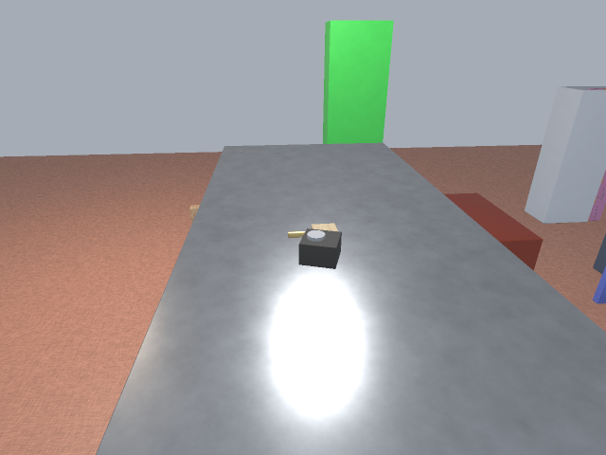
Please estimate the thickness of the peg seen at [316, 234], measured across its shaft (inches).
1.6

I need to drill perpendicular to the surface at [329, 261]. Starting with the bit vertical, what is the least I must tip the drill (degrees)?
90

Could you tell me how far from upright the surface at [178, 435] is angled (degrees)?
90

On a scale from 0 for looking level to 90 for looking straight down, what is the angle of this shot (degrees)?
26

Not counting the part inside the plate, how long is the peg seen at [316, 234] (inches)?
0.3

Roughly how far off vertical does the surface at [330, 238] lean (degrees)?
90

